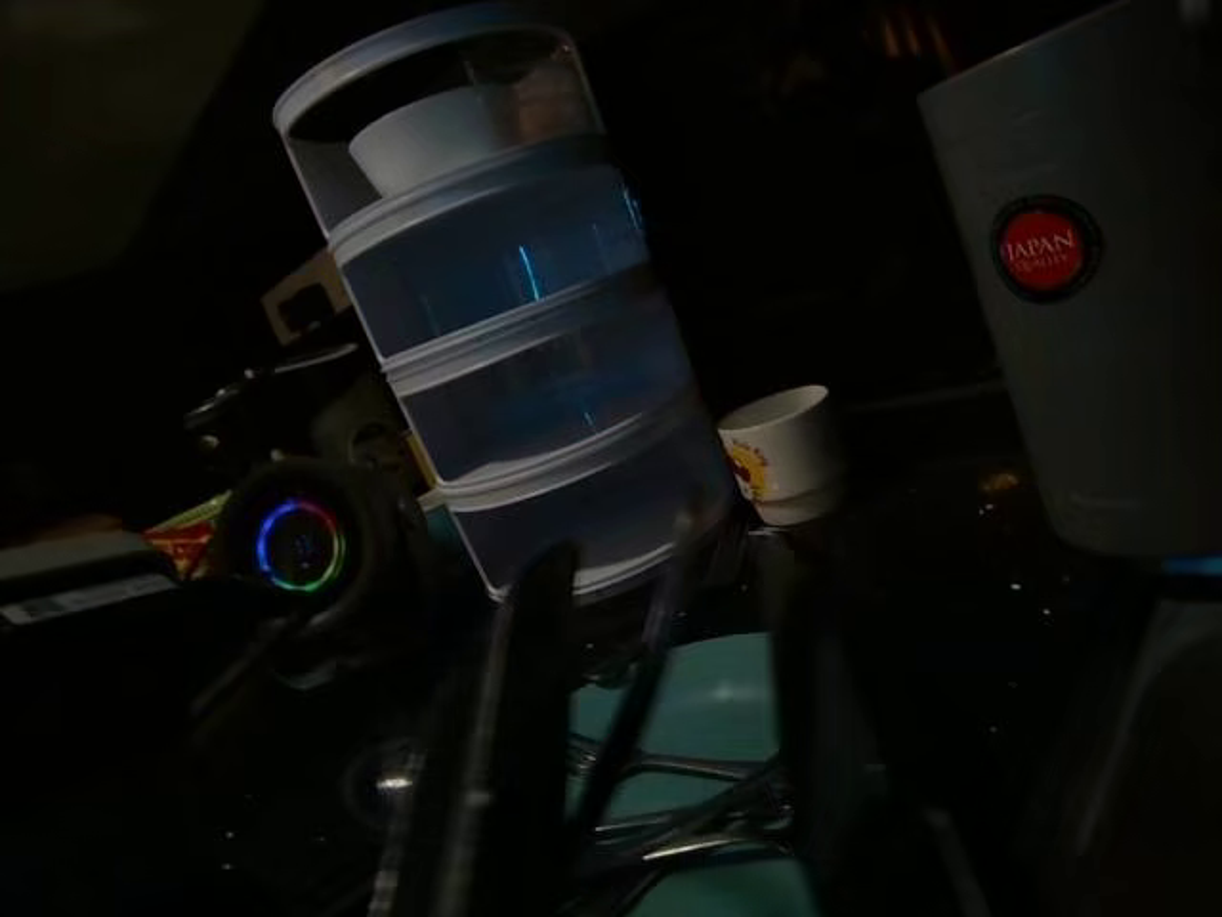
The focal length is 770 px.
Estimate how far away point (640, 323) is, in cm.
59.7
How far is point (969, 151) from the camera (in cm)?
34.7
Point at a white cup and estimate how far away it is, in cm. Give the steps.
Position in the image: (783, 444)
Edges: (735, 475), (838, 441)
Apparent size = sqrt((838 - 735)**2 + (475 - 441)**2) = 108 px
Physical size ~ 7.8 cm
Depth = focal length * physical size / apparent size = 770 * 7.8 / 108 = 55.6 cm
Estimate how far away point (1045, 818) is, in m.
0.279
